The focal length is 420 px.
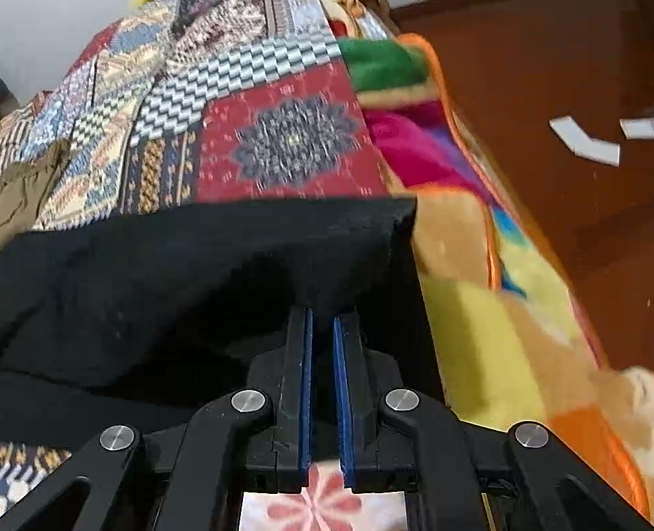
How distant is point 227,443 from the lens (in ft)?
0.215

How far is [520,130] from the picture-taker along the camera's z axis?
1038mm

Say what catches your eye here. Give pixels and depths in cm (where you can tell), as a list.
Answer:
- wooden floor (598,123): 96.5 cm
- black pants (140,285)

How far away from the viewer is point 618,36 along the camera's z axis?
115.4cm

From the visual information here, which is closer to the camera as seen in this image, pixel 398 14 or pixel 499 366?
pixel 499 366

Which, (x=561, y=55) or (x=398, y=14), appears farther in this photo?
(x=398, y=14)

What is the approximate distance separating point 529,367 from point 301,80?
14.10 inches

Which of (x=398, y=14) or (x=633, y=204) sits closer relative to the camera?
(x=633, y=204)

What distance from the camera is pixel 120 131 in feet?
1.433

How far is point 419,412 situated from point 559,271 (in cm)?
38.7

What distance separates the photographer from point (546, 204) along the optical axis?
0.888 meters

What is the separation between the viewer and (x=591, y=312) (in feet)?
2.351

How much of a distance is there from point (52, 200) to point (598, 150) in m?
1.189

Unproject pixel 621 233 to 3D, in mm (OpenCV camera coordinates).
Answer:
(667, -53, 778)

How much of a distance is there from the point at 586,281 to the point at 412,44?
0.631 meters

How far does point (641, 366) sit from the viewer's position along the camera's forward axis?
61.8cm

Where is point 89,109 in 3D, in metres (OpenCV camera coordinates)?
(-0.432, -0.272, 0.632)

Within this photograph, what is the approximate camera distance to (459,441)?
0.218ft
